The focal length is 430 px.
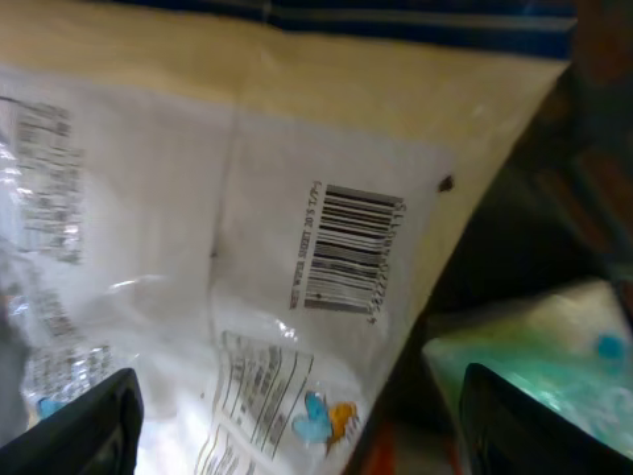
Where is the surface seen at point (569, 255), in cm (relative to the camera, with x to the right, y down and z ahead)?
(7.0, 0.5, 12.0)

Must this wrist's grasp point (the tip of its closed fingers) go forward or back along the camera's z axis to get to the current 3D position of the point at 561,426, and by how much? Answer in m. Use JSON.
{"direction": "back", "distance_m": 0.024}

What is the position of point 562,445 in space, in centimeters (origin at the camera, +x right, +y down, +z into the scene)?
(3.7, 3.1, 6.5)

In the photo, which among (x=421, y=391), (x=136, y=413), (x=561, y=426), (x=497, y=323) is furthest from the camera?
(x=421, y=391)

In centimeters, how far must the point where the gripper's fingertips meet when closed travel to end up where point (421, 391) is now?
6.4

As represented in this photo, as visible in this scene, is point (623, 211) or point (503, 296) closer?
point (623, 211)

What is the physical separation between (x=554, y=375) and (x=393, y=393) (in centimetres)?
5.1

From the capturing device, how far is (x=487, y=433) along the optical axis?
0.08 m

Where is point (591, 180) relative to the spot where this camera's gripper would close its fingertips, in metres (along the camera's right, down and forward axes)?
(0.067, -0.047, 0.005)

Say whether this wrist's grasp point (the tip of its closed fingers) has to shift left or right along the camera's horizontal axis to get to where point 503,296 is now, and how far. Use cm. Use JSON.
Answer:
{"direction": "right", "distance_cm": 6.0}

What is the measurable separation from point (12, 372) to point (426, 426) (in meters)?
0.18

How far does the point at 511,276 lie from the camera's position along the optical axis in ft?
0.42

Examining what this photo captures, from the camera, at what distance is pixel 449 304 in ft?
0.45

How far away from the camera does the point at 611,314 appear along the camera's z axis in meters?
0.11

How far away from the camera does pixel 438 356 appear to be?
0.13m

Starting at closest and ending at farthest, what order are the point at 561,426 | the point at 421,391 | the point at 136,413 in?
the point at 561,426 < the point at 136,413 < the point at 421,391

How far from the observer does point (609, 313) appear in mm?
109

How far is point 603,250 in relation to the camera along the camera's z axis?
109 mm

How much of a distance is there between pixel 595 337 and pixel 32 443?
12.3 cm

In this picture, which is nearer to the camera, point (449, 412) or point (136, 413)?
point (136, 413)

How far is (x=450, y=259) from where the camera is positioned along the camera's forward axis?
13.2cm

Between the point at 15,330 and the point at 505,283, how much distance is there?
0.20 meters

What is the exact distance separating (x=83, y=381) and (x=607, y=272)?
17.5 centimetres

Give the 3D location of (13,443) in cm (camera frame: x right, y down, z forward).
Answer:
(-4.5, 3.1, 6.2)

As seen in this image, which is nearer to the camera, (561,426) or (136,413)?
(561,426)

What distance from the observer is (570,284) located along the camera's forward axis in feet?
0.38
